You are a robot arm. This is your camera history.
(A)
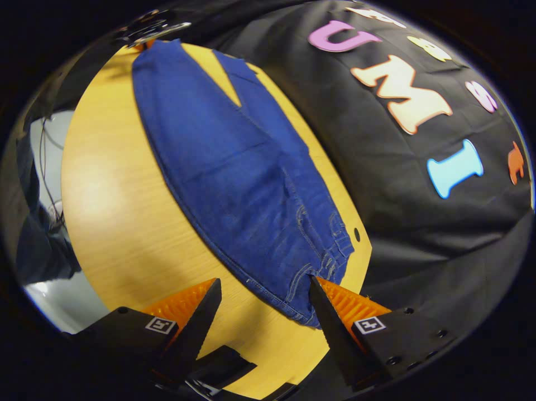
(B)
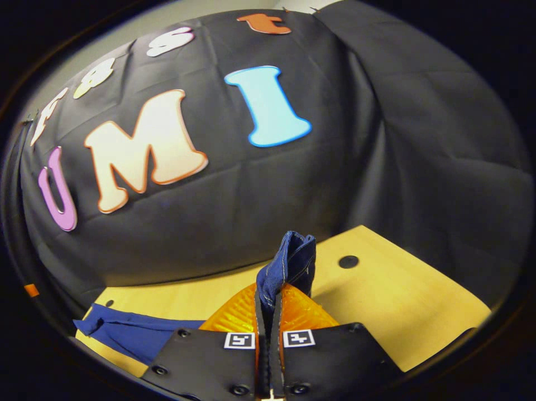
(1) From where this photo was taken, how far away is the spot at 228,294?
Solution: 0.393 m
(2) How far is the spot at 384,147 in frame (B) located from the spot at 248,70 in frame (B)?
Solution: 0.540 m
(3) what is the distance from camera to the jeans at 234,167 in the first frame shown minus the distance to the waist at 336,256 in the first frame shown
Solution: -0.088 m
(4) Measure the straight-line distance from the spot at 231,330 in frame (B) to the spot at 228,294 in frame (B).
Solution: 0.392 m
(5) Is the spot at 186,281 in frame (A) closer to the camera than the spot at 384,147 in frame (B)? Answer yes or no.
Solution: yes
